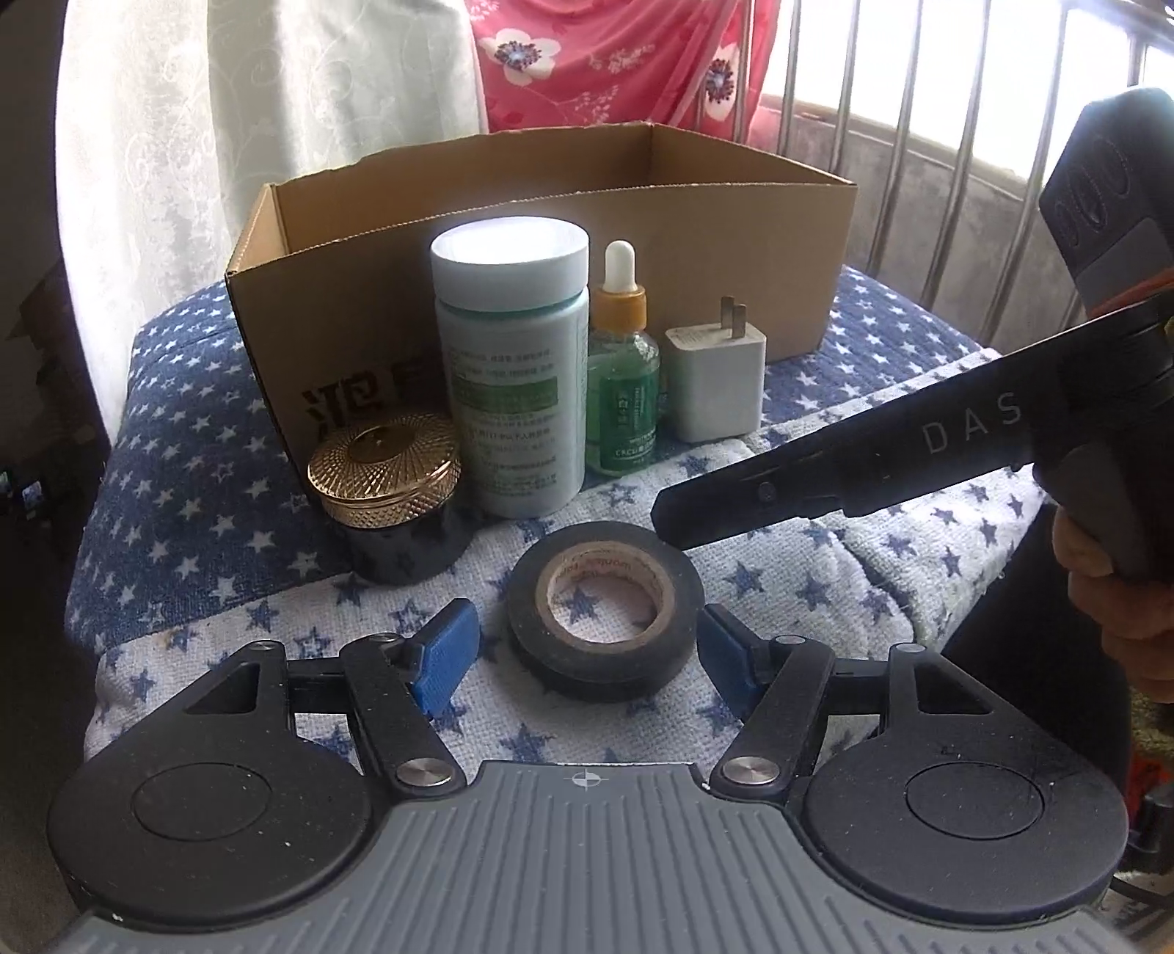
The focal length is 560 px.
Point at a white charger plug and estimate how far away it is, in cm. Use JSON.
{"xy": [715, 365], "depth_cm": 18.8}
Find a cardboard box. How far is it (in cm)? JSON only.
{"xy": [328, 269], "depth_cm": 13.3}
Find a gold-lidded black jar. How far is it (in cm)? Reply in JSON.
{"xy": [385, 478], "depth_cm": 14.0}
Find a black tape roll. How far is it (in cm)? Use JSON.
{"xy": [577, 667], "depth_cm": 12.8}
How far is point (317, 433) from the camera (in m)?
0.164
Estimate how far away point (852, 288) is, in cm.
32.4
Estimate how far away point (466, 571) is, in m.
0.160
